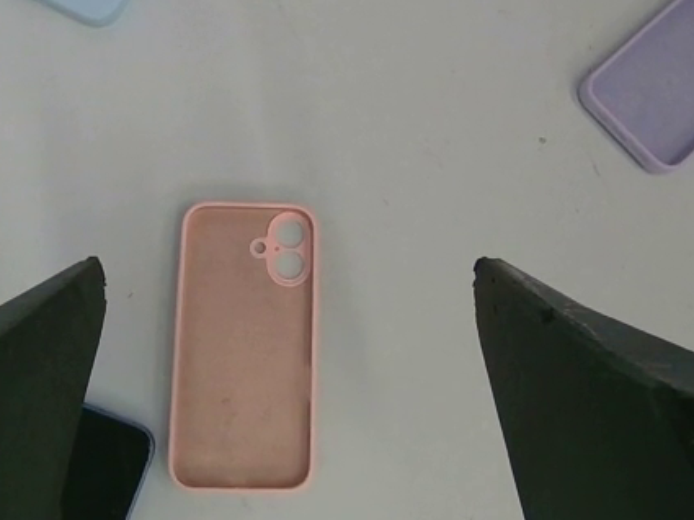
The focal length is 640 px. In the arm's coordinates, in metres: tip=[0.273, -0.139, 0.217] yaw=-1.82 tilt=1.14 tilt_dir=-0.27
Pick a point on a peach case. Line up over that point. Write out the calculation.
Peach case: pixel (247, 344)
Spot straight below the gripper: (273, 328)
Gap right in the picture: about -0.013 m
Gap up in the picture: about -0.009 m
Picture right, in the arm's axes = (cos(yaw), sin(yaw)) = (cos(-1.82), sin(-1.82)) = (-0.247, -0.969)
Picture up, in the arm's axes = (-sin(yaw), cos(yaw)) = (0.969, -0.247)
Move = gap right * picture right + gap up * picture up = -0.013 * (-0.247, -0.969) + (-0.009) * (0.969, -0.247) = (-0.006, 0.015) m
Target = tip + move = (0.273, -0.139) + (-0.006, 0.015) = (0.267, -0.124) m
Length of the move = sqrt((-0.006)^2 + 0.015^2) = 0.016 m
Lined up before moving (within 0.02 m)? 0.016 < 0.02, so yes
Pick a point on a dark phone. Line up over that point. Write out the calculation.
Dark phone: pixel (113, 450)
Spot straight below the gripper: (273, 328)
Gap right in the picture: about -0.081 m
Gap up in the picture: about -0.062 m
Picture right, in the arm's axes = (cos(yaw), sin(yaw)) = (cos(-1.82), sin(-1.82)) = (-0.247, -0.969)
Picture up, in the arm's axes = (-sin(yaw), cos(yaw)) = (0.969, -0.247)
Move = gap right * picture right + gap up * picture up = -0.081 * (-0.247, -0.969) + (-0.062) * (0.969, -0.247) = (-0.040, 0.094) m
Target = tip + move = (0.273, -0.139) + (-0.040, 0.094) = (0.233, -0.045) m
Length of the move = sqrt((-0.040)^2 + 0.094^2) = 0.102 m
Lined up before moving (within 0.02 m)? 0.102 >= 0.02, so no
